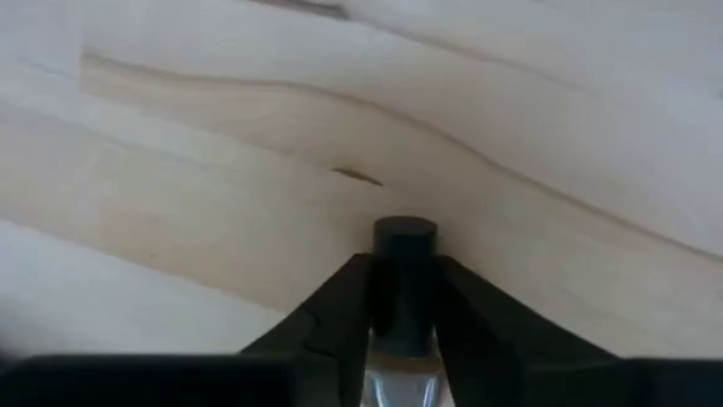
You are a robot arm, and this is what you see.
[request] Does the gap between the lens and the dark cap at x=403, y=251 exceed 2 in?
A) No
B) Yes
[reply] B) Yes
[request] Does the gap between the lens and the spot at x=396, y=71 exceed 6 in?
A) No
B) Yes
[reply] A) No
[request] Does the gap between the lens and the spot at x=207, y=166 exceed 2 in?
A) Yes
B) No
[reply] A) Yes
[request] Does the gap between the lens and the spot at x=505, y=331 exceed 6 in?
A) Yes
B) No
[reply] B) No
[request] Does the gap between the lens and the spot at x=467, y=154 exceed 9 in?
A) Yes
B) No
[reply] B) No
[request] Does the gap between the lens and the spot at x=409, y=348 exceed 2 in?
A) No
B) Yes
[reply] B) Yes
